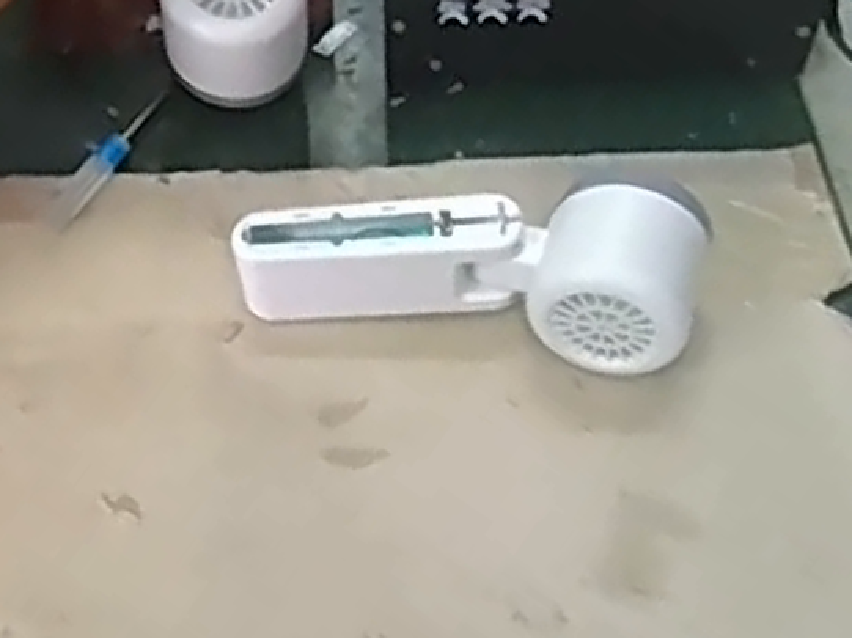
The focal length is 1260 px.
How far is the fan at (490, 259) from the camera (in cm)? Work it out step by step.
Endpoints: (239, 221), (698, 295)
Actual size: about 17.1 cm
Size in pixels = sqrt((698 - 239)^2 + (295 - 221)^2) = 465 px
Distance = focal length * actual size / size in pixels = 1260 * 17.1 / 465 = 46.3 cm
